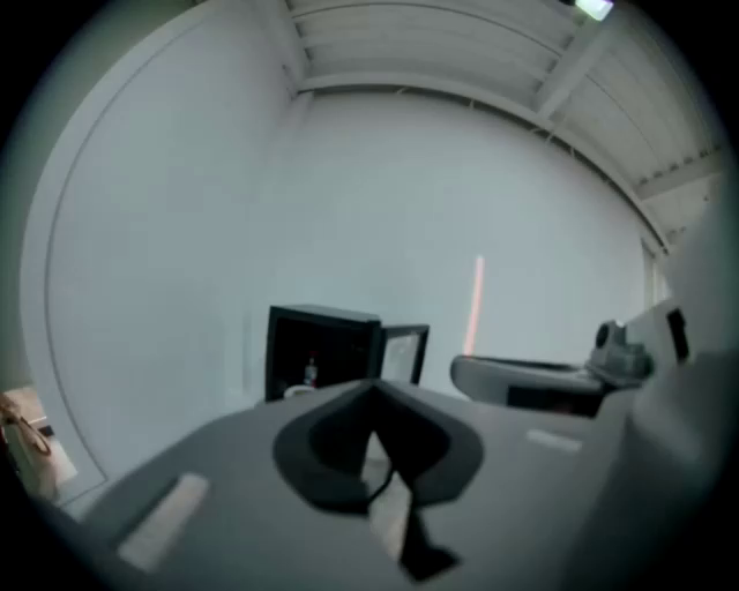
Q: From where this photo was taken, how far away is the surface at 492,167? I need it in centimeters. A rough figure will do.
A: 84
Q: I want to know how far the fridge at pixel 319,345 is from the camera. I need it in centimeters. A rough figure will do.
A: 82
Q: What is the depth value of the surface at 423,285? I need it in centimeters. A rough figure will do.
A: 85
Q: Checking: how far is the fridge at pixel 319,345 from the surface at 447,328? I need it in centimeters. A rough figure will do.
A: 65
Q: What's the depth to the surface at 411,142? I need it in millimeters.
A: 878
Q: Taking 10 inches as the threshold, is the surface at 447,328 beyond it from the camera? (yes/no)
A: yes
